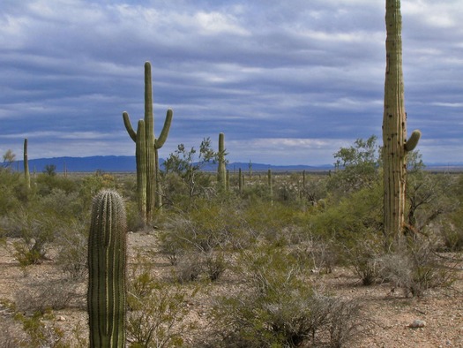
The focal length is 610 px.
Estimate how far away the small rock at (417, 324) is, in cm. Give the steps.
Opposite edges: (408, 324), (426, 323)
Actual size ≈ 24.2 cm
Apparent size = √((426 − 408)² + (324 − 323)²) = 18 px
Depth = focal length × actual size / apparent size = 610 × 24.2 / 18 = 820.1 cm
